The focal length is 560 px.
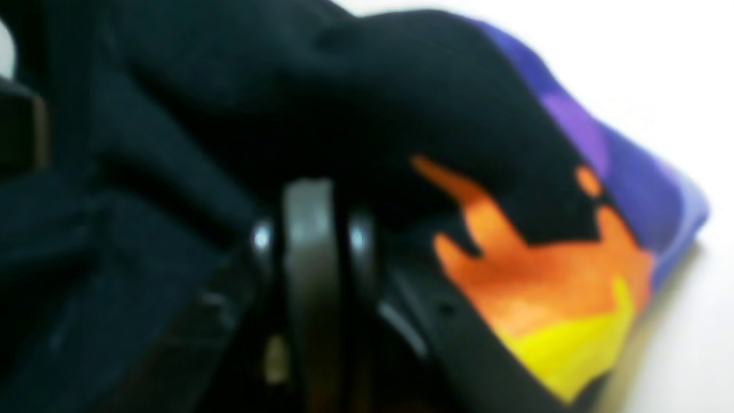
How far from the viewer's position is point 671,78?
14.1 cm

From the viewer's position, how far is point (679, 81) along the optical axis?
5.51 inches

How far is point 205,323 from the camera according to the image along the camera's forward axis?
0.078 m

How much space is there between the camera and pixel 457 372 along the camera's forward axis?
68mm

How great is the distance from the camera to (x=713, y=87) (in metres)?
0.136

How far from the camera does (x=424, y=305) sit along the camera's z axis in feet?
0.273

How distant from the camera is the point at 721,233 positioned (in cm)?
12.4

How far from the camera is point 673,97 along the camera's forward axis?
0.139 metres

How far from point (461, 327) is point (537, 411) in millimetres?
18

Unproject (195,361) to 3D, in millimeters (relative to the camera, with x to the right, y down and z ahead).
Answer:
(-22, 20, 70)

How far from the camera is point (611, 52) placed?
15.0cm

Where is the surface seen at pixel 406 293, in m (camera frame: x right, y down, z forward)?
(0.006, 0.014, 0.087)

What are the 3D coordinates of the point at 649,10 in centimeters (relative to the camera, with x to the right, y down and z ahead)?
(7.1, -4.8, 15.0)
